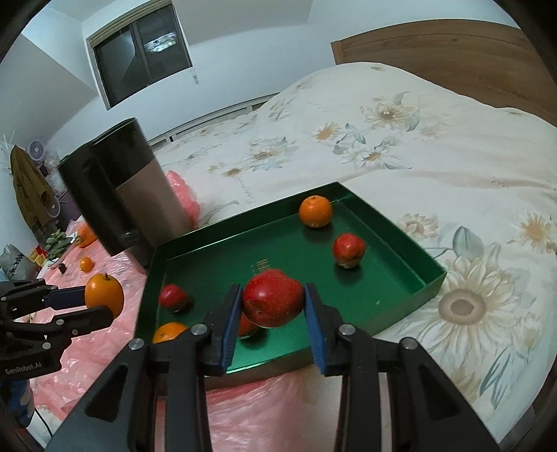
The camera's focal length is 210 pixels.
Q1. Report the depth value at the point at <312, 171>. Answer in millimetres. A rough figure will do.
A1. 408

Q2. What is the Euclidean distance between the point at <312, 171> and the point at <138, 225>? Answer in millimetres. A rough figure will do.
A2. 326

Q3. Which one is more in the foreground, the point at <255, 84> or the point at <371, 296>?
A3. point at <371, 296>

Q4. I'd like to know which is nearer the camera: the point at <269, 372> or the point at <138, 225>.
A4. point at <269, 372>

Q5. Say how far the point at <242, 345> is from the point at <322, 256>. Answer in millimetres. A rough figure will do.
A5. 132

Q6. What distance separates the point at <322, 256> from the camera? Answer in millimetres. A rough figure will do.
A6. 243

